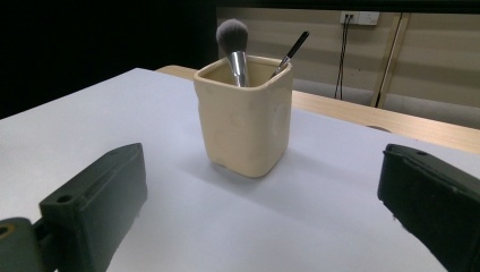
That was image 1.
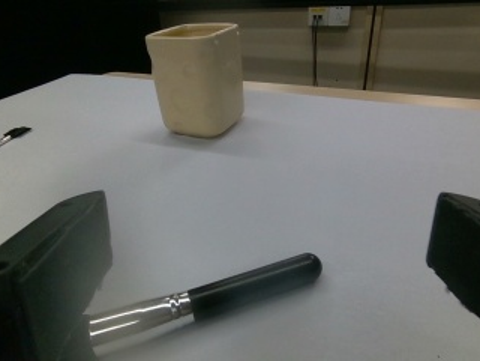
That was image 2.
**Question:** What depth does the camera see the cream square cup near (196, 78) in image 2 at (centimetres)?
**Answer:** 32.7cm

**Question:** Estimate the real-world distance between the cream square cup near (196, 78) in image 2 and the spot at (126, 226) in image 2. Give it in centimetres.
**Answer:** 16.2cm

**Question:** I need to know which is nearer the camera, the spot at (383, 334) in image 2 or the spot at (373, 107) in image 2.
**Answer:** The spot at (383, 334) in image 2

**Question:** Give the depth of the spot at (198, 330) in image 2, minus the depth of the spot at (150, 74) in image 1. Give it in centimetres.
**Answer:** -38.9cm

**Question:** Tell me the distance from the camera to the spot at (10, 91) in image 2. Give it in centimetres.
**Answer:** 113.1cm

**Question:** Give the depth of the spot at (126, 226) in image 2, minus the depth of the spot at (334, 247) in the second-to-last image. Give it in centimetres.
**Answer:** 5.4cm

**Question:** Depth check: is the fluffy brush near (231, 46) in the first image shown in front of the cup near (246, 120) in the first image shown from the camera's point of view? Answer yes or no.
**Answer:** No

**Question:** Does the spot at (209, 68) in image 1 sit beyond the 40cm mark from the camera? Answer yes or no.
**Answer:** No

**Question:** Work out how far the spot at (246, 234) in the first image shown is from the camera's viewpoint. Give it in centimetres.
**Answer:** 21.6cm

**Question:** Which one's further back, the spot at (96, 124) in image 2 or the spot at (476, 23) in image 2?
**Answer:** The spot at (476, 23) in image 2

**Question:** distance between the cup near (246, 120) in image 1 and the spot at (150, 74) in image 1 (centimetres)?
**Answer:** 42.3cm

